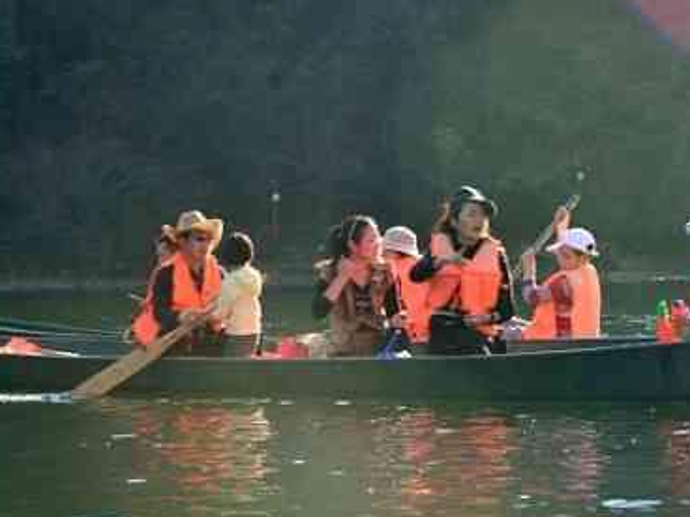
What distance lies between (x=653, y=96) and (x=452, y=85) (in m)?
5.78

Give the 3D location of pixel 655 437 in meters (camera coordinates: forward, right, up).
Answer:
(16.83, 2.19, -1.27)

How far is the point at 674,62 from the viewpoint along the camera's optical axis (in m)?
68.4

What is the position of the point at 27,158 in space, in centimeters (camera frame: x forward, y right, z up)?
(6350, -832, 263)

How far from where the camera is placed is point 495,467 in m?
15.2

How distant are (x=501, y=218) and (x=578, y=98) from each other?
14.2ft

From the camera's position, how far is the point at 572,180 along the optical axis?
65.2 meters

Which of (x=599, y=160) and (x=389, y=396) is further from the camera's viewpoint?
(x=599, y=160)

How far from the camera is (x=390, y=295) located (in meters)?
19.7

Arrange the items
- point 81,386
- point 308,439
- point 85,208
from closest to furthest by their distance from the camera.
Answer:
point 308,439, point 81,386, point 85,208

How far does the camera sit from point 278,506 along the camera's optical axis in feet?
44.0

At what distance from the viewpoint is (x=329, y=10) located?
67866 mm

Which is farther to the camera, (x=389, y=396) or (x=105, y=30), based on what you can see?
(x=105, y=30)

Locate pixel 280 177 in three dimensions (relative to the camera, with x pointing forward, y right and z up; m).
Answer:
(65.10, -1.75, 2.21)

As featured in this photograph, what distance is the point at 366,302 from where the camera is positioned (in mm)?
19632

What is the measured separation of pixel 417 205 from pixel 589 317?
4409 cm

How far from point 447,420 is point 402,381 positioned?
85cm

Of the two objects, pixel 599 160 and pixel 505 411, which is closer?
pixel 505 411

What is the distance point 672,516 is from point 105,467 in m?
4.59

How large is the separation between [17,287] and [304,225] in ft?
30.1

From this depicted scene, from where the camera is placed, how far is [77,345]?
969 inches

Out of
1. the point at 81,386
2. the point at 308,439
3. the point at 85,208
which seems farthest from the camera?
the point at 85,208

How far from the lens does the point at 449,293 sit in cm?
1951
